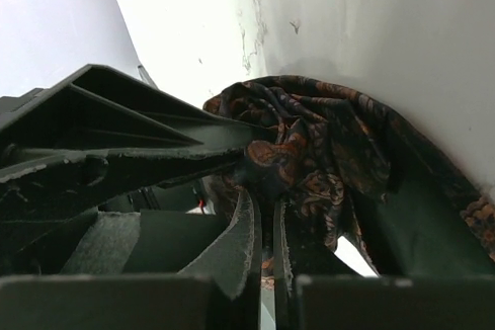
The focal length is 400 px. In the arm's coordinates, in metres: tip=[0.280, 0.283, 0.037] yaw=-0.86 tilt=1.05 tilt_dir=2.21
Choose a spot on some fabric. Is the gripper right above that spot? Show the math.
Fabric: at (326, 152)
Spot straight below the gripper: (338, 169)
Gap right in the image ≈ 0.007 m (measured parallel to the ground, though from here the point appears left of the landing spot)
Gap up in the image ≈ 0.024 m
Image right, in the arm's axes = (cos(yaw), sin(yaw)) = (cos(-0.86), sin(-0.86)) = (0.652, -0.758)
Image up, in the arm's axes = (-sin(yaw), cos(yaw)) = (0.758, 0.652)
Move = gap right × image right + gap up × image up = 0.007 × (0.652, -0.758) + 0.024 × (0.758, 0.652) = (0.023, 0.010) m
Goal = tip + move = (0.280, 0.283) + (0.023, 0.010) = (0.303, 0.293) m
Length of the move = √(0.023² + 0.010²) = 0.025 m
Lined up (within 0.02 m)? 0.025 ≥ 0.02, so no
